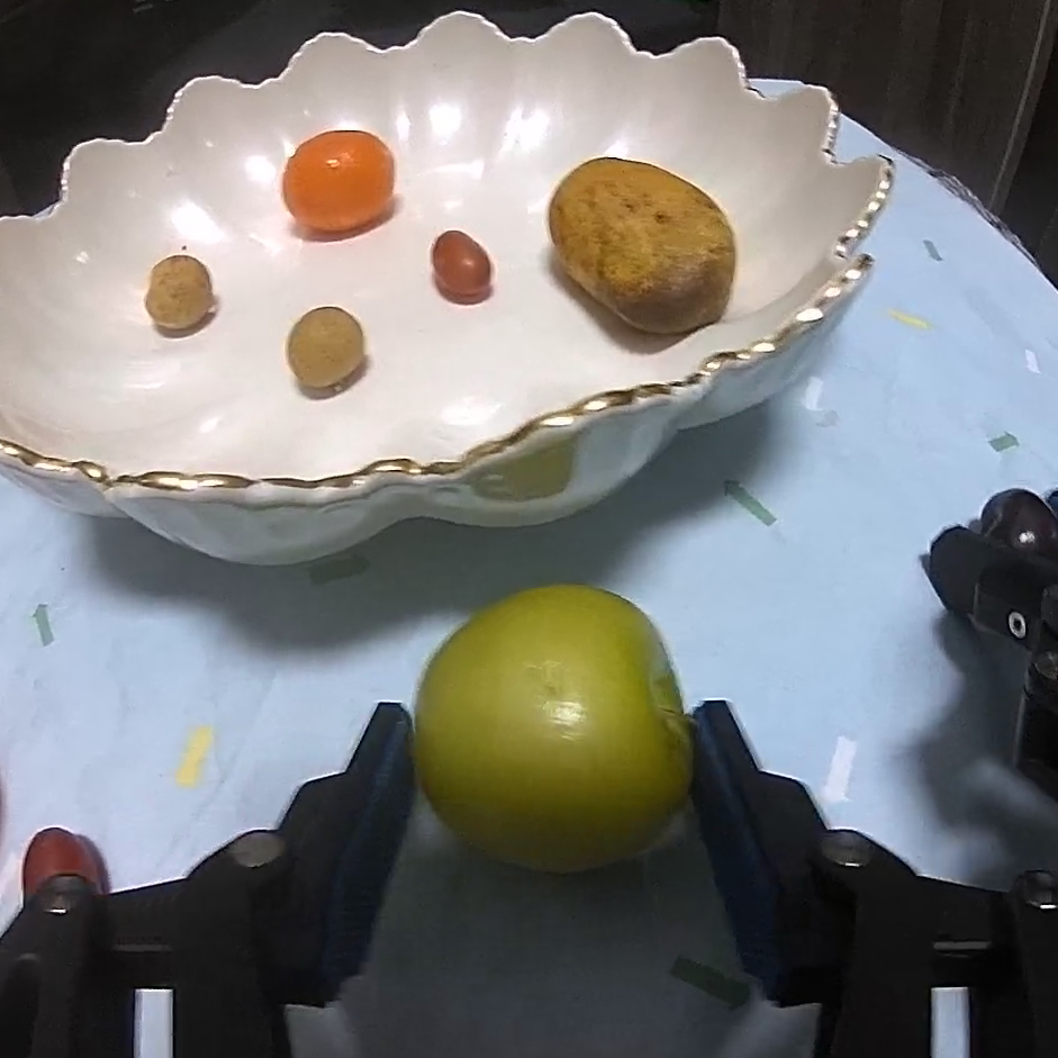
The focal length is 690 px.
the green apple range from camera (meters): 0.09
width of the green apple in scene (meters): 0.04
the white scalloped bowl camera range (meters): 0.17
